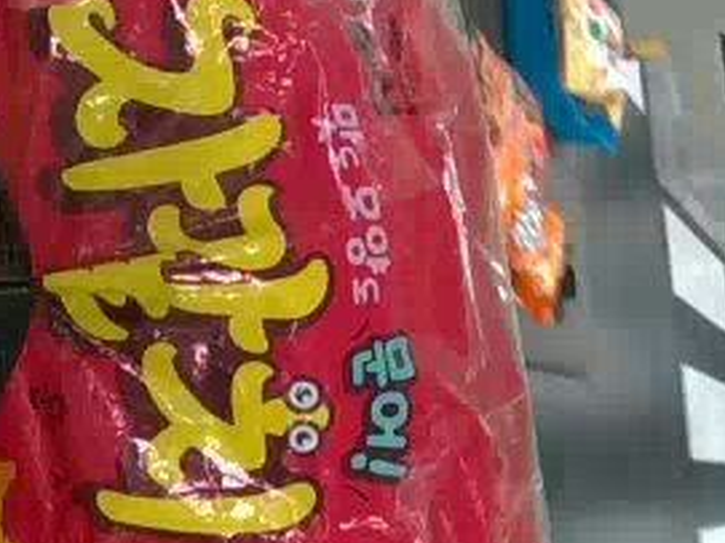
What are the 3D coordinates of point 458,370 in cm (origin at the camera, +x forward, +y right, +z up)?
(18.3, 1.7, -1.7)

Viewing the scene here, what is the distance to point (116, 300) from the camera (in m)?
0.18

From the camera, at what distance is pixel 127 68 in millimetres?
182

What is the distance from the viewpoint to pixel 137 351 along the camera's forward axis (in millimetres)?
183

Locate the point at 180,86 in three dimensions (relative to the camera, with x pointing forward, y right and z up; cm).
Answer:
(18.0, -3.1, 3.1)

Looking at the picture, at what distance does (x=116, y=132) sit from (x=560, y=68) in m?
1.37

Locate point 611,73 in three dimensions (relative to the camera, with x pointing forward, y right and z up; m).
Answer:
(1.573, 0.372, 0.297)

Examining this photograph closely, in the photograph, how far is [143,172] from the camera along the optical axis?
0.18 metres

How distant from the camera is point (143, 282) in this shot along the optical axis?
0.18m

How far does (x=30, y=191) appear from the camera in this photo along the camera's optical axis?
0.603 feet

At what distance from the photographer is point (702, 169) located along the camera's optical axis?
6187mm

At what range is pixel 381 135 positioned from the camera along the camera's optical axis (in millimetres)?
185

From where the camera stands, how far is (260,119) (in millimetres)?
180
